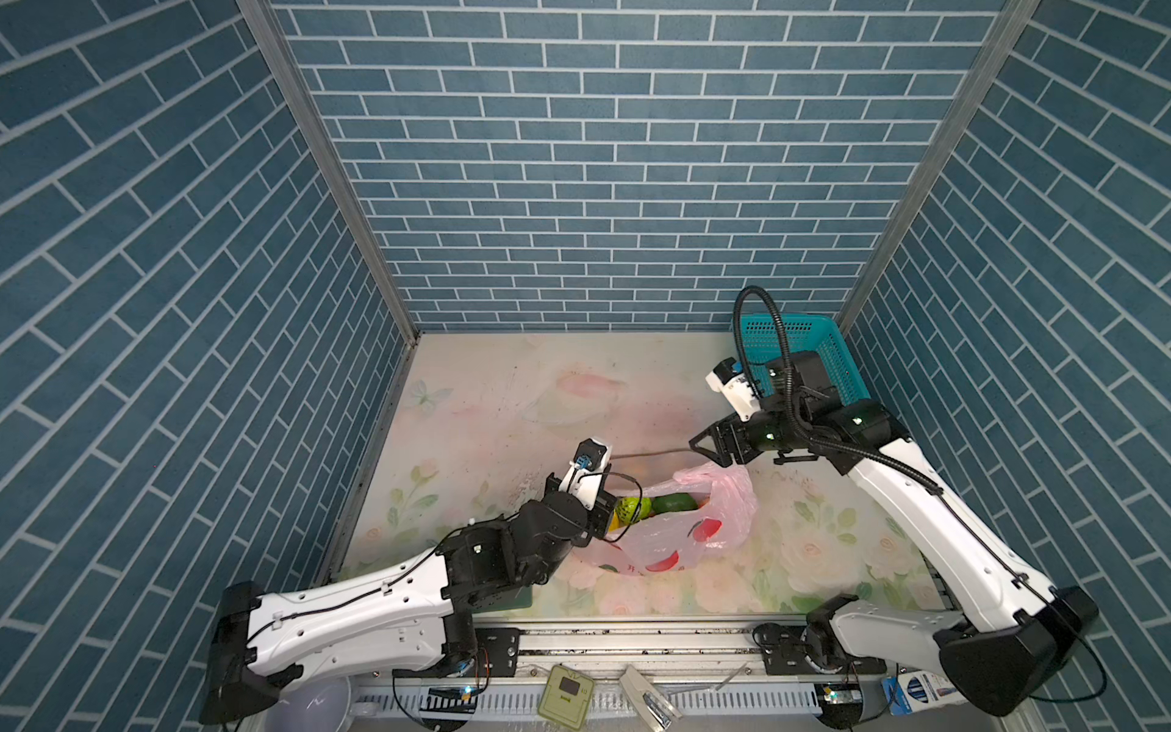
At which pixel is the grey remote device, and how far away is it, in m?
(632, 679), 0.707 m
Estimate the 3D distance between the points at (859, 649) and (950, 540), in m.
0.285
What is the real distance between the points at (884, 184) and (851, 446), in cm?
75.7
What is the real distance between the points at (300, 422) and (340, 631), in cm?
51.0
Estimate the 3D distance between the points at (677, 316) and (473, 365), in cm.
56.7
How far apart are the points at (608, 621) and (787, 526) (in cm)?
39.7
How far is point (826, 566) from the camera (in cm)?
85.0
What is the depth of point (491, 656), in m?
0.742
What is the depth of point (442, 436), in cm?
103.0
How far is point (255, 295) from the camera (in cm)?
72.2
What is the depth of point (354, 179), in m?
0.941
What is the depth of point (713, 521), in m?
0.743
